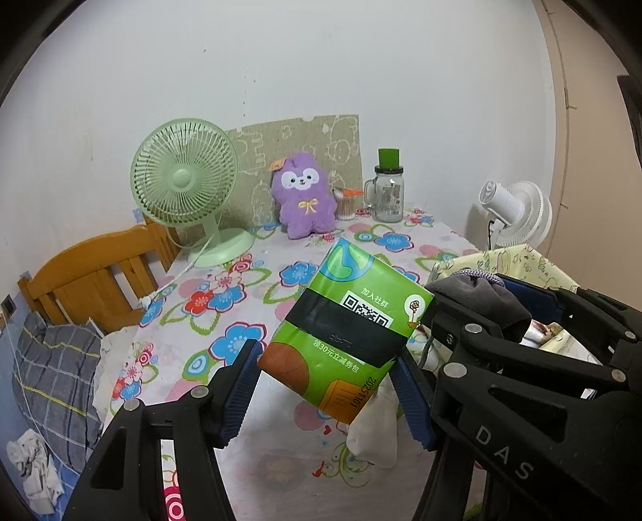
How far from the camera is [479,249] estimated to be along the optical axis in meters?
0.918

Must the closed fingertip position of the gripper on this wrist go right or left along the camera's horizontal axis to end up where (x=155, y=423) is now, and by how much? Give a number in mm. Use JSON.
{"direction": "left", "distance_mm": 55}

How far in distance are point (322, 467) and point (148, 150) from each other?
0.531 meters

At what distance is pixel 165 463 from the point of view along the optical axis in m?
0.171

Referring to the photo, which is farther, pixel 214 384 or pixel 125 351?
pixel 125 351

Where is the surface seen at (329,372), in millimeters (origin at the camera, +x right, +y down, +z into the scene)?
(3, 40, 101)

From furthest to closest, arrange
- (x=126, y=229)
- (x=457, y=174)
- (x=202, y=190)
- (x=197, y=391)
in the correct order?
(x=457, y=174)
(x=126, y=229)
(x=202, y=190)
(x=197, y=391)

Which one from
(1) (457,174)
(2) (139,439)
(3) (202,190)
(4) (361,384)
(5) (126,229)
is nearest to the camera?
(2) (139,439)

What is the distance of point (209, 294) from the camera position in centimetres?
42.2

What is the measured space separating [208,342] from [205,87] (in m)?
0.608

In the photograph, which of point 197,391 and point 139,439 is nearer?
point 139,439

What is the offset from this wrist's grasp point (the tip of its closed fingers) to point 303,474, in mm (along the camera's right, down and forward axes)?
(-18, 145, 45)

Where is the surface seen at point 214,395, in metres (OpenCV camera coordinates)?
(-0.037, 0.040, 0.072)

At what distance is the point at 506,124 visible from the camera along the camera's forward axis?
618 millimetres

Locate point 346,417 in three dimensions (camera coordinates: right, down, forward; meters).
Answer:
(0.010, 0.061, 0.099)

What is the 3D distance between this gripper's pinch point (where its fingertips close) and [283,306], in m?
0.255

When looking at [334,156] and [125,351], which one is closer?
[125,351]

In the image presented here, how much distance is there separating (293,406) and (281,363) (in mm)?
169

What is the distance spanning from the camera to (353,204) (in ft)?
2.047

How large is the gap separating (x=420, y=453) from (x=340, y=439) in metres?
0.080

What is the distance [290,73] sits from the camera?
18.31 inches

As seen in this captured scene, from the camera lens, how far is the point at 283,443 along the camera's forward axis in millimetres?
205

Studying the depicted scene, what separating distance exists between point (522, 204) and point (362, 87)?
0.638 m

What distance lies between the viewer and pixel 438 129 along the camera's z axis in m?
0.617

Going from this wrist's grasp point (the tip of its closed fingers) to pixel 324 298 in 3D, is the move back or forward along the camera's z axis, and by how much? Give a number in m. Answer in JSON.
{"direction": "back", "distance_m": 0.024}

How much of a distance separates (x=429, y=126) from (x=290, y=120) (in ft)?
1.389

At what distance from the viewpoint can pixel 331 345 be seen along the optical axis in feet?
0.338
